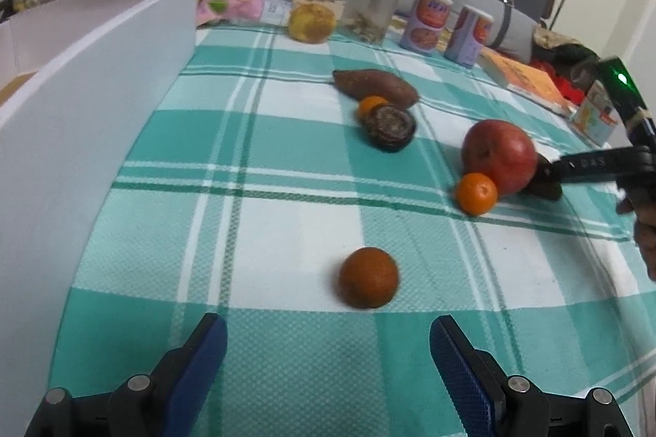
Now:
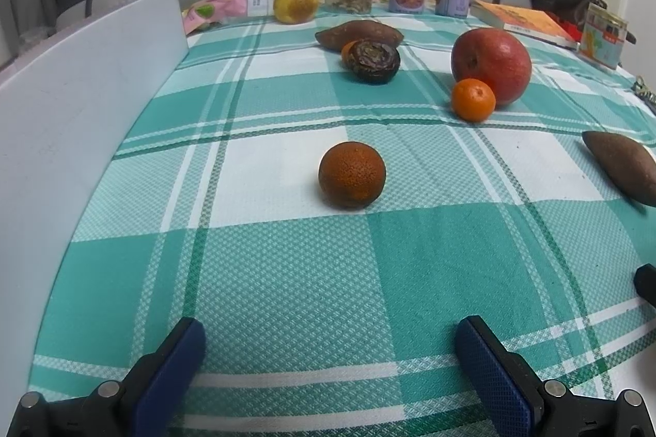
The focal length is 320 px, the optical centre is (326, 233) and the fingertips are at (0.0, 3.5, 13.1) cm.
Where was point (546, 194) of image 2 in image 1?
[520, 301]
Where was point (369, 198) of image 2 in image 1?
[382, 305]
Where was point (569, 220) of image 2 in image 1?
[534, 328]
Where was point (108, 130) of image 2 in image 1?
[109, 151]
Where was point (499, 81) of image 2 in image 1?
[504, 180]
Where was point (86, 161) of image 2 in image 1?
[85, 188]
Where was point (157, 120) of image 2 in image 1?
[163, 146]
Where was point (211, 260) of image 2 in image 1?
[235, 345]
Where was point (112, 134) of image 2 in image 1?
[114, 156]
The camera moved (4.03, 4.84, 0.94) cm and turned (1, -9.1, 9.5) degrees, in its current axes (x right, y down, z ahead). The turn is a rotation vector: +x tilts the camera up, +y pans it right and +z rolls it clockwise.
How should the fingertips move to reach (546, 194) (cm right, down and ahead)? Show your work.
Same point in image 1: (520, 301)
Lens distortion: too large to triangulate
Estimated depth: about 15.6 cm
Right of the camera: about 13.0 cm
Down from the camera: about -2.3 cm
Offset = (right, down, depth) - fingertips = (13.0, -2.3, 15.6) - (0.0, 3.5, 13.1) = (13.0, -5.8, 2.5) cm
Would closing now pinch that exact spot? no
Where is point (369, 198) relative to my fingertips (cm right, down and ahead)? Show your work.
Same point in image 1: (382, 305)
Lens distortion: small
Corrected for the turn = (382, 305) rotated by (-1, 9.1, -9.5) degrees = (449, 299)
Shift in y = 299 - 198 = 101 px
Pixels from centre = 299 - 233 = 66 px
Depth = (focal length * move down - pixels from centre * move ahead) / shift = (320 * 4.84 - 66 * 0.94) / 101 = (1548.8 - 62.04) / 101 = 1486.76 / 101 = 14.7 cm
Right of the camera = (x - centre x) * depth / focal length = (369 - 326) * 14.7 / 320 = 2.0 cm
Down from the camera = (y - centre y) * depth / focal length = (198 - 233) * 14.7 / 320 = -1.6 cm
Offset = (right, down, depth) - fingertips = (2.0, -1.6, 14.7) - (0.0, 3.5, 13.1) = (2.0, -5.1, 1.6) cm
Would closing now pinch that exact spot? no
